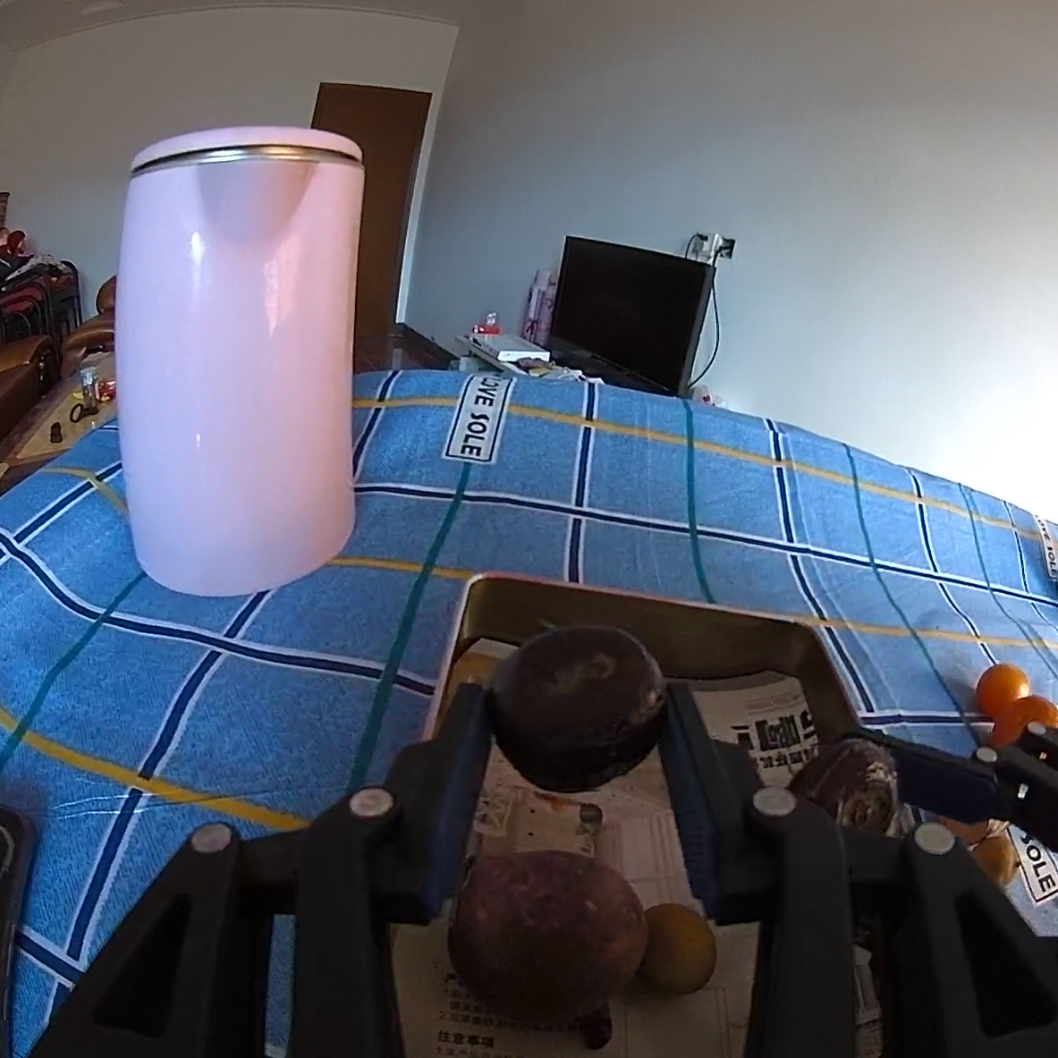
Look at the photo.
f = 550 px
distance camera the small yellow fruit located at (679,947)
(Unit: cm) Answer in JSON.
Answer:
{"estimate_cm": 11.8}
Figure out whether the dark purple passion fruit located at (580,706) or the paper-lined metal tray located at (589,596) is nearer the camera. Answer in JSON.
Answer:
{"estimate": "dark purple passion fruit"}
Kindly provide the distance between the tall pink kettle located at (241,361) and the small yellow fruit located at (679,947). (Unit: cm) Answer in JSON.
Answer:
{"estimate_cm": 26.0}
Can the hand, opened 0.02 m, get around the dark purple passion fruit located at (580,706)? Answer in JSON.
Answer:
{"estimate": false}
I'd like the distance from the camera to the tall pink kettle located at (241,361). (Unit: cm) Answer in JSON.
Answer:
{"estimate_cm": 18.7}
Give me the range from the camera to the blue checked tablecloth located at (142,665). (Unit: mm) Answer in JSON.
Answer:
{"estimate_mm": 177}
